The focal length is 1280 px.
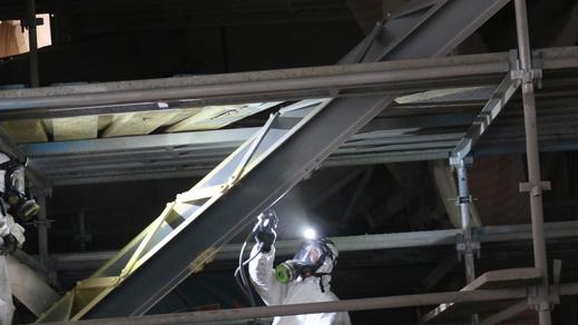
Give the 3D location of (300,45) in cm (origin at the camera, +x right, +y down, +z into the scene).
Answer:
(10, -102, 1113)

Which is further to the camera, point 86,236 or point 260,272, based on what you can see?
point 86,236

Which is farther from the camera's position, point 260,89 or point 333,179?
point 333,179

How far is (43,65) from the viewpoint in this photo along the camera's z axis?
10723 millimetres

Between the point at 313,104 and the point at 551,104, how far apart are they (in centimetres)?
140

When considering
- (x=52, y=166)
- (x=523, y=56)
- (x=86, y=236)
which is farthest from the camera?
(x=86, y=236)

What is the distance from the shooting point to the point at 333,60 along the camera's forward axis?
11099 millimetres

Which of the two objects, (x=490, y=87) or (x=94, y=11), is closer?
(x=490, y=87)

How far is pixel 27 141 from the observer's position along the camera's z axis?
718 cm

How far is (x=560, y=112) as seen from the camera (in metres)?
7.48

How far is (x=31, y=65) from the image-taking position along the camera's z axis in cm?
827

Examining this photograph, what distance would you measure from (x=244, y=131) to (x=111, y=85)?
4.77 feet

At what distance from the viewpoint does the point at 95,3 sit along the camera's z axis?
10.2 metres

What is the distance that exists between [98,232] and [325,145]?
4.64 m

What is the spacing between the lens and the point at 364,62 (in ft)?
21.3

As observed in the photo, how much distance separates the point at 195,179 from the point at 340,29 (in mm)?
1821

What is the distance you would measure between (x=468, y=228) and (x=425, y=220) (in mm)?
2787

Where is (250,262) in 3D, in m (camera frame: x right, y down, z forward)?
(-0.24, 0.63, 8.04)

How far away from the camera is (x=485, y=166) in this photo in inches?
359

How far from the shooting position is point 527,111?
5.90 m

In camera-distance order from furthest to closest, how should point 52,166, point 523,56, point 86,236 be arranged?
point 86,236 > point 52,166 > point 523,56

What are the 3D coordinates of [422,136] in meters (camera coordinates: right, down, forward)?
(0.81, -0.16, 7.75)

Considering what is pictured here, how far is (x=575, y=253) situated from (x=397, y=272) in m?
1.53
